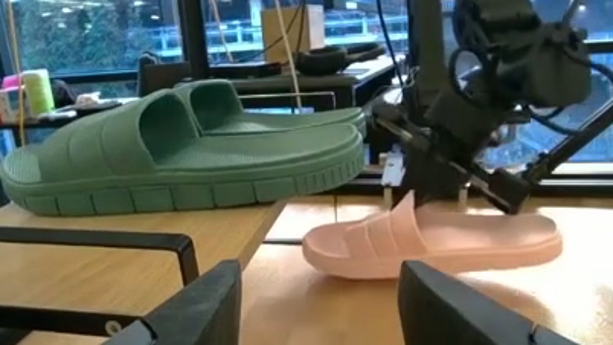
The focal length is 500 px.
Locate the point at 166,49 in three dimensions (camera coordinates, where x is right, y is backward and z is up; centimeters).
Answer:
(-85.9, -301.9, 75.0)

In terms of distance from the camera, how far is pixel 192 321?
0.235ft

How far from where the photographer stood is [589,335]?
407 mm

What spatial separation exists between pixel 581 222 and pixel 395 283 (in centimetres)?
28.1

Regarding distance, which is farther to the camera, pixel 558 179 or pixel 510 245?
pixel 558 179

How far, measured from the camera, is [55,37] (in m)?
3.050

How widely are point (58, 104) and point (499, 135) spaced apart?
2758 mm

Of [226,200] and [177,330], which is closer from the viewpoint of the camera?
[177,330]

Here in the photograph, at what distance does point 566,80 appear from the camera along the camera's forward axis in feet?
1.512

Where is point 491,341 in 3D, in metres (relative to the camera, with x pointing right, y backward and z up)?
(0.026, -0.070, -0.024)

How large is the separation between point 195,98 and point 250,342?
0.710ft

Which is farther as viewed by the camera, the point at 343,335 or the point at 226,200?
the point at 343,335

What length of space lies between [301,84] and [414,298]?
41.99 inches

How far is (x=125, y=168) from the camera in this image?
0.866ft

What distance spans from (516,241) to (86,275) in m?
0.387

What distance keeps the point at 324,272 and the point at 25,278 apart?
33.1 centimetres

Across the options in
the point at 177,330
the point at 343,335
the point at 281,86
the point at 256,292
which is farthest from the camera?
the point at 281,86

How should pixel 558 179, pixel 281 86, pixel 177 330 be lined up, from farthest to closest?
pixel 281 86 → pixel 558 179 → pixel 177 330

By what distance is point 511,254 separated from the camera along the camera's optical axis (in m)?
0.448

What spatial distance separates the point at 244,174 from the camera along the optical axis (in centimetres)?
26.8

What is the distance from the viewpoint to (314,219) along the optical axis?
687 mm

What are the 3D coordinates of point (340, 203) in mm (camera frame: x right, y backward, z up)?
(49, -733, -47)

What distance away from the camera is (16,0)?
3.015 metres
